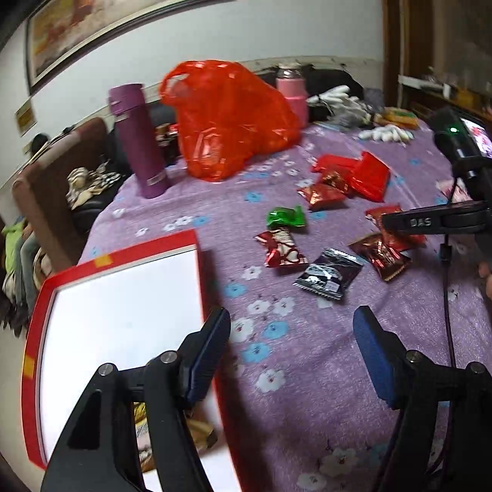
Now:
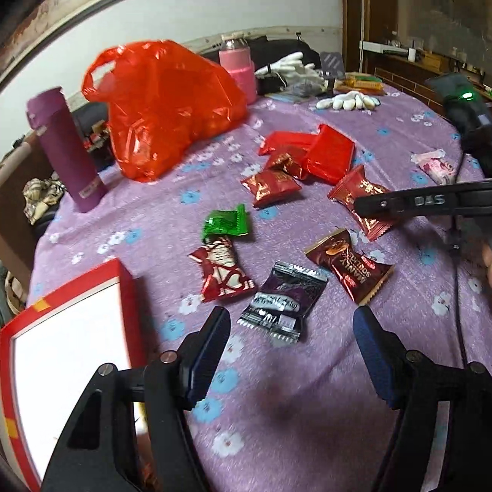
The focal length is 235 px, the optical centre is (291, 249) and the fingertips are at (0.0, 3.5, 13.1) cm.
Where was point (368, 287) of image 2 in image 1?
[393, 269]
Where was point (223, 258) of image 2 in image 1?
[286, 239]
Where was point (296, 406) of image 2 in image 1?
[333, 351]
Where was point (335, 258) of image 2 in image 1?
[370, 247]
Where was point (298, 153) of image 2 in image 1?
[344, 172]
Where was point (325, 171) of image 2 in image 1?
[366, 189]
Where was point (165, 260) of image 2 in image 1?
[231, 240]
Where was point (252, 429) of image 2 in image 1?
[294, 368]
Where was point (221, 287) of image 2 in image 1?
[282, 259]
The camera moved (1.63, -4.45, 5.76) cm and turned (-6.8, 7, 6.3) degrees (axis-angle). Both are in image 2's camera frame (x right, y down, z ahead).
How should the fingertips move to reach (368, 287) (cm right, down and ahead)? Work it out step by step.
Same point in image 1: (393, 269)
Lens distortion: small
Without the rotation = (393, 269) rotated by (6.8, -7, -6.3) degrees = (360, 232)
Shift in y = 232 - 287 = -55 px
Pixels from centre = 232 - 249 = -17 px
Depth = (focal length × move down - pixels from centre × move ahead) / shift = (235 × (-4.45) - (-17) × 5.76) / (-55) = (-1045.75 - (-97.92)) / (-55) = -947.83 / (-55) = 17.2 cm
Right of the camera ≈ 5.9 cm
Down from the camera ≈ 3.0 cm
From the fingertips = (right, down, depth) - fingertips = (5.9, 3.0, 17.2) - (0.0, 3.5, 13.1) = (5.9, -0.5, 4.1) cm
Between the fingers? no
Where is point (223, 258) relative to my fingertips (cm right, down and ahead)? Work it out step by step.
Same point in image 1: (286, 239)
Lens distortion: small
Without the rotation = (286, 239) rotated by (6.8, -7, -6.3) degrees = (254, 213)
Shift in y = 213 - 258 = -45 px
Pixels from centre = 213 - 249 = -36 px
Depth = (focal length × move down - pixels from centre × move ahead) / shift = (235 × (-4.45) - (-36) × 5.76) / (-45) = (-1045.75 - (-207.36)) / (-45) = -838.39 / (-45) = 18.6 cm
Right of the camera = (x - centre x) × depth / focal length = (223 - 291) × 18.6 / 235 = -5.4 cm
Down from the camera = (y - centre y) × depth / focal length = (258 - 249) × 18.6 / 235 = 0.7 cm
From the fingertips = (right, down, depth) - fingertips = (-5.4, 0.7, 18.6) - (0.0, 3.5, 13.1) = (-5.4, -2.8, 5.5) cm
Between the fingers? no
